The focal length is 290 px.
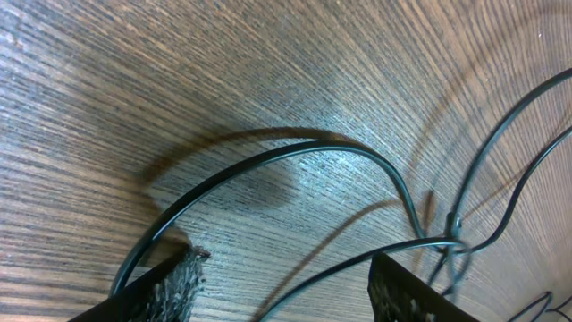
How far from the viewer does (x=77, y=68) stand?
0.061 meters

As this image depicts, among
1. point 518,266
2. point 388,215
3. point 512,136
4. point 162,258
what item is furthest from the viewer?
point 518,266

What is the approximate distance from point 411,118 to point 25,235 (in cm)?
12.8

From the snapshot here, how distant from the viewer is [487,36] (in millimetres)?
115

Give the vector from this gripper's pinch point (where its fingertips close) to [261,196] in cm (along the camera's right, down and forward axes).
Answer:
(-0.8, -2.2, 0.4)

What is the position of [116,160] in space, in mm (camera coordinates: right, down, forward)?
(-43, 0, 73)

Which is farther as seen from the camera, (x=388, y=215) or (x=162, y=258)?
(x=388, y=215)

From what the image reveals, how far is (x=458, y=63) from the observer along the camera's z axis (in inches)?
4.51

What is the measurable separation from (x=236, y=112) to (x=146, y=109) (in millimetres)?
23

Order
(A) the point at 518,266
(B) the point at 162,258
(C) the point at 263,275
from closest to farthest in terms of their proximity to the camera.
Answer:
1. (B) the point at 162,258
2. (C) the point at 263,275
3. (A) the point at 518,266

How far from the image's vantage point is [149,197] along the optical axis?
81 millimetres

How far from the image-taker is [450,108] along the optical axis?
0.409 feet

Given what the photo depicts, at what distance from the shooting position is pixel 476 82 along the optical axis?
12.5 cm

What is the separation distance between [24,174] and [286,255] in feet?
0.287

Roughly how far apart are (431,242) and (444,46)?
0.116m

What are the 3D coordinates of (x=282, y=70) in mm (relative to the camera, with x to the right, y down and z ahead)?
(-1, -26, 82)

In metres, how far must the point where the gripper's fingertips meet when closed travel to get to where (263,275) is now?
0.027

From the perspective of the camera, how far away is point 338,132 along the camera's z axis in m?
0.102

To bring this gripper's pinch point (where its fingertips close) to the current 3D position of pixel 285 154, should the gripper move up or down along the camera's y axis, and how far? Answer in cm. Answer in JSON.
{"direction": "up", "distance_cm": 3.6}

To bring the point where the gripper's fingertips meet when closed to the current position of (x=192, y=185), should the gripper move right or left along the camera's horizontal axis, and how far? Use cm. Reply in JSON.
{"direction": "left", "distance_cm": 2.7}

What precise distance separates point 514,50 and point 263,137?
122mm

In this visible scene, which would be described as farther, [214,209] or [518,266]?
[518,266]

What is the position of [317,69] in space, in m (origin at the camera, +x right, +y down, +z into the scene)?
(0.009, -0.028, 0.087)

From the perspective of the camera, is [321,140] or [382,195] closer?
[321,140]

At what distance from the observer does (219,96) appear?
0.254 feet

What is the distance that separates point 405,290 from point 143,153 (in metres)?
0.074

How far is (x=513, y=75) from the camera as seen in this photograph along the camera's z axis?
5.34 inches
